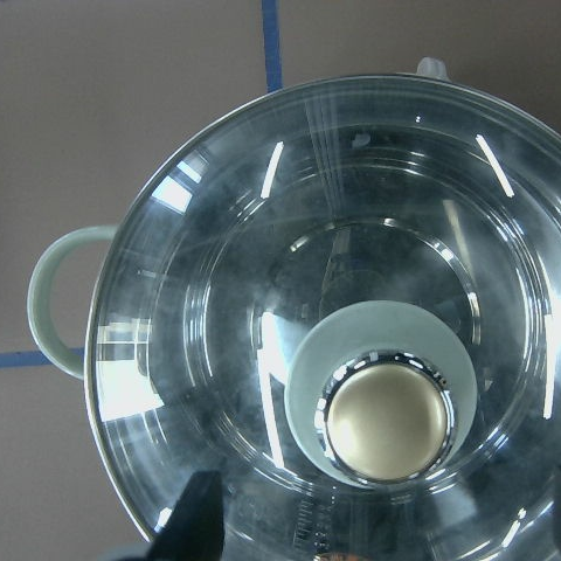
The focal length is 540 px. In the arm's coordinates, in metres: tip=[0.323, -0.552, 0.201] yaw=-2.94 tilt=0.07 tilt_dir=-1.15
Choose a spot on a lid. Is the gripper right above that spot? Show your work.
Lid: at (237, 297)
Where the gripper would land: (382, 471)
Gap right in the picture ~ -0.066 m
Gap up in the picture ~ 0.049 m
Picture right, in the arm's axes = (cos(yaw), sin(yaw)) = (cos(-2.94), sin(-2.94)) = (-0.980, -0.200)
Picture up, in the arm's axes = (-sin(yaw), cos(yaw)) = (0.200, -0.980)
Move = gap right * picture right + gap up * picture up = -0.066 * (-0.980, -0.200) + 0.049 * (0.200, -0.980) = (0.074, -0.035) m
New position = tip + move = (0.323, -0.552) + (0.074, -0.035) = (0.397, -0.587) m
Distance to move = sqrt(0.074**2 + (-0.035)**2) = 0.082 m
Lined up (within 0.02 m)? 0.082 >= 0.02, so no
